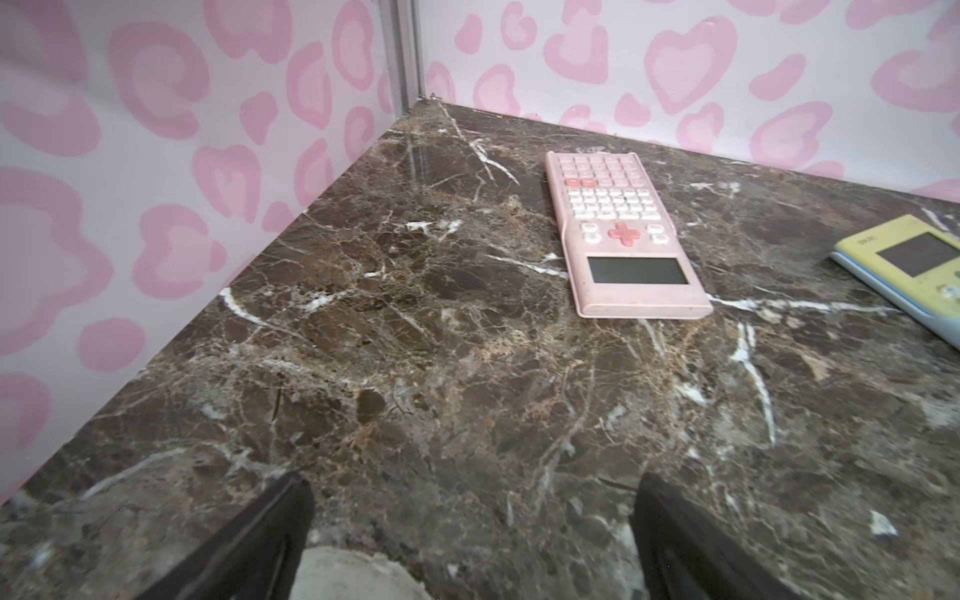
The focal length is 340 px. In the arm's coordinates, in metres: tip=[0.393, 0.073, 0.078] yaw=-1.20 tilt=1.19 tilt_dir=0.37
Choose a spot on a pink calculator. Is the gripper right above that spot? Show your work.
Pink calculator: pixel (624, 233)
Spot straight below the gripper: (471, 530)
Offset right in the image ≈ 0.108 m
Offset up in the image ≈ 0.161 m
Image right, in the arm's axes = (cos(yaw), sin(yaw)) = (cos(-1.20), sin(-1.20)) = (0.362, -0.932)
Image up, in the arm's axes = (-sin(yaw), cos(yaw)) = (0.932, 0.362)
Move = offset right × image right + offset up × image up = 0.108 × (0.362, -0.932) + 0.161 × (0.932, 0.362) = (0.189, -0.042) m
Goal = tip + move = (0.393, 0.073) + (0.189, -0.042) = (0.582, 0.031) m
Length of the move = √(0.189² + (-0.042)²) = 0.194 m
Lined up (within 0.02 m)? 0.194 ≥ 0.02, so no
